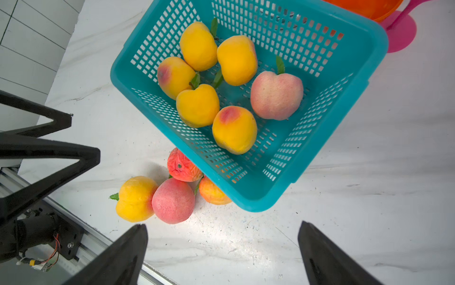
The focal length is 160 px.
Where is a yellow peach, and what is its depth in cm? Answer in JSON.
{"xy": [176, 73], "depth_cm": 29.2}
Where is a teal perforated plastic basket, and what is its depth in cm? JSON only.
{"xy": [330, 45], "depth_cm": 22.6}
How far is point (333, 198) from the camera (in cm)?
26.4
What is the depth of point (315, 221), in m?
0.265
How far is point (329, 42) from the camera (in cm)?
22.9
